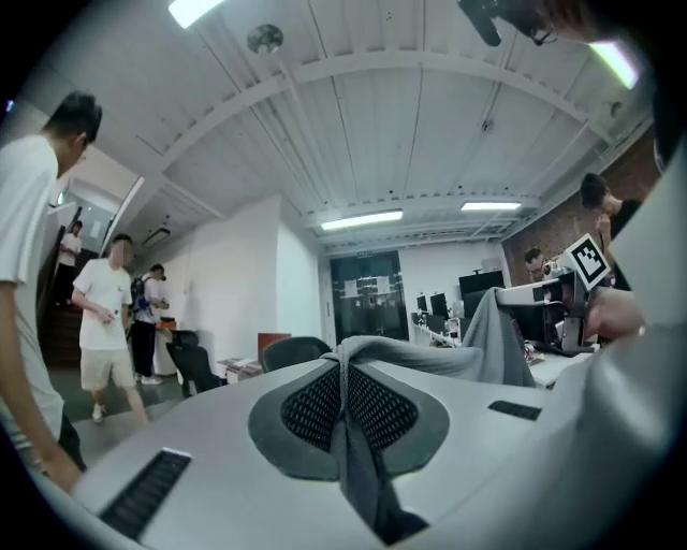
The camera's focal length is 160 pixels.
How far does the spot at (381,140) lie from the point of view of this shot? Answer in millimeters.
About 1455 millimeters from the camera.
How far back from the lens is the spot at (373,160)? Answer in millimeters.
1751 millimeters.
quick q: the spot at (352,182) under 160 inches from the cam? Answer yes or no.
Yes.
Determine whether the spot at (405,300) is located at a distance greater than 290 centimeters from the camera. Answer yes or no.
Yes.
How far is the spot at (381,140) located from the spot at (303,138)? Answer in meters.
Straight line: 0.848 meters.
